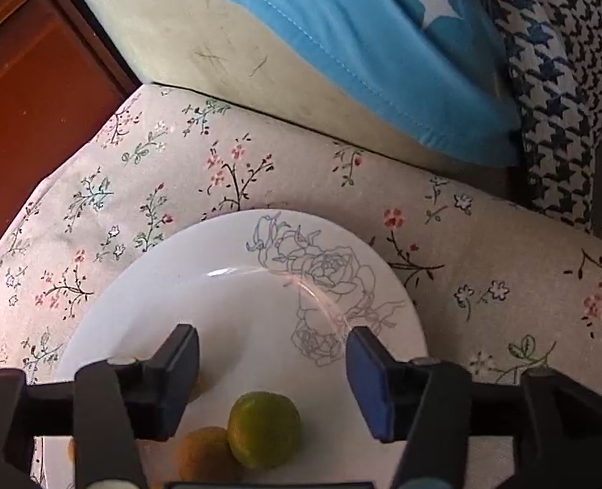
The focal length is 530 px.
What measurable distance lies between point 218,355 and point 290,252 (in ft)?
0.20

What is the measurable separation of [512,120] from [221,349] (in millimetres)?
187

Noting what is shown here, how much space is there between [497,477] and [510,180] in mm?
178

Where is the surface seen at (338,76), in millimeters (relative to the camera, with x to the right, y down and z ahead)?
(17, -75, 232)

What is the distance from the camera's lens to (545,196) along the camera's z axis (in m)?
0.30

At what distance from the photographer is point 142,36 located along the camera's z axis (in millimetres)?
366

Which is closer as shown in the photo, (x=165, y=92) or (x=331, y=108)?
(x=331, y=108)

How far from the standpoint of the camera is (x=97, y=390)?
8.4 cm

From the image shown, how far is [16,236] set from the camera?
1.285ft

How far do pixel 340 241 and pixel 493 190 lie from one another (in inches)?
4.02

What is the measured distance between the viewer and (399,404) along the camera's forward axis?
97mm

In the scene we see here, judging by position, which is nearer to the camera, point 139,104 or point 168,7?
point 168,7

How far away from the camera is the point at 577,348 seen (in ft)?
0.62

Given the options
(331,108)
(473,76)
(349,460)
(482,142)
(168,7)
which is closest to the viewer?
(349,460)

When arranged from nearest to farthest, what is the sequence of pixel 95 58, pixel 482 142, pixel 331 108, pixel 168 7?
pixel 482 142 < pixel 331 108 < pixel 168 7 < pixel 95 58

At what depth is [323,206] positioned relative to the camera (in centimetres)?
27.5

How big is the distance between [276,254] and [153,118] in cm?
18.9

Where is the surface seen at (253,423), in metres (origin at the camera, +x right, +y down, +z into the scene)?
(-0.018, 0.069, 0.197)

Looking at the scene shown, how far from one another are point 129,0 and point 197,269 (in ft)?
0.65

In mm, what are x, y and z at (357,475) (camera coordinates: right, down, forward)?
(22, 89, 192)

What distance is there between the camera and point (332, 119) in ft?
0.94

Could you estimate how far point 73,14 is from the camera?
0.38m
